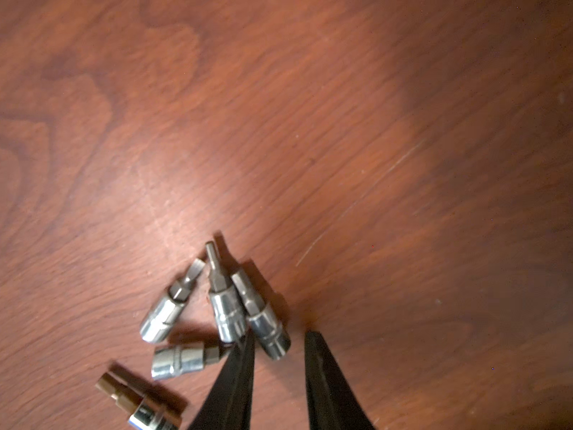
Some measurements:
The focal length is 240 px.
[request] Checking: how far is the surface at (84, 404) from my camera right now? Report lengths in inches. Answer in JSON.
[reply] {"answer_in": 4.3}
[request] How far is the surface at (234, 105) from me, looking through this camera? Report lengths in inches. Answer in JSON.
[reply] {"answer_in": 2.9}
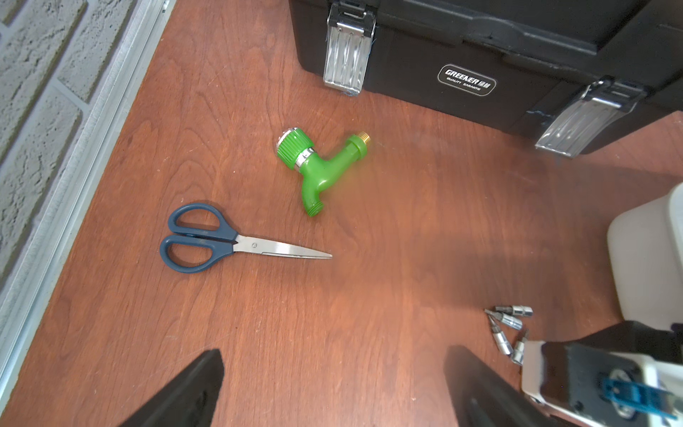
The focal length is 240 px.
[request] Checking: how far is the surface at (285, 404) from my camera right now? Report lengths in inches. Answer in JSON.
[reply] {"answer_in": 8.3}
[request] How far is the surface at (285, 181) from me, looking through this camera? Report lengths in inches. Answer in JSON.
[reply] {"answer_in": 10.7}
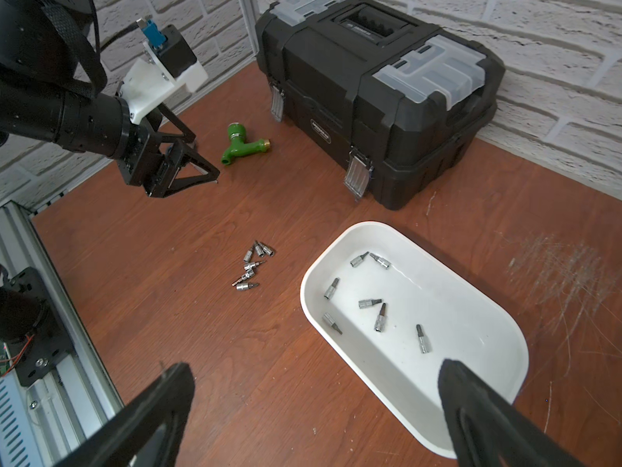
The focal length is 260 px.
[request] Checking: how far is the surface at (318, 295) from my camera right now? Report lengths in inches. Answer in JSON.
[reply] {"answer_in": 15.2}
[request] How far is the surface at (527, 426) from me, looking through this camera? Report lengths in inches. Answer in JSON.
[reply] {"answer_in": 2.5}
